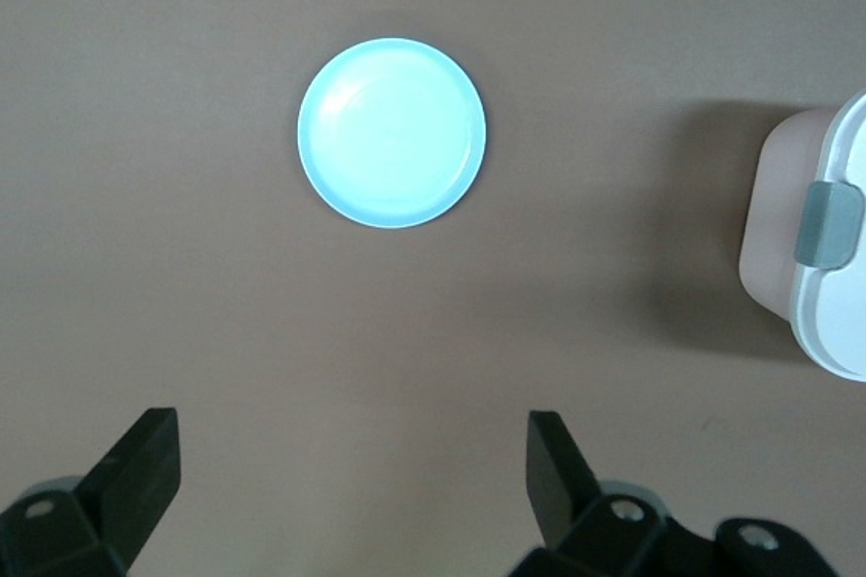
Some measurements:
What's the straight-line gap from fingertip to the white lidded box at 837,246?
The gap is 0.44 m.
